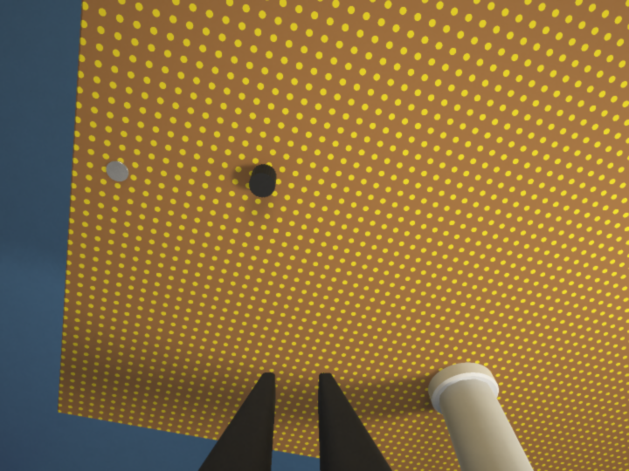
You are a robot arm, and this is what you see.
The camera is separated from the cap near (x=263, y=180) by 37 cm.
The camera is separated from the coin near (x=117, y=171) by 38 cm.
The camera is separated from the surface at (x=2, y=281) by 146 cm.
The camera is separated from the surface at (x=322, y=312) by 48 cm.
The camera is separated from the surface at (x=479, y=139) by 38 cm.
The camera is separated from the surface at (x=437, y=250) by 44 cm.
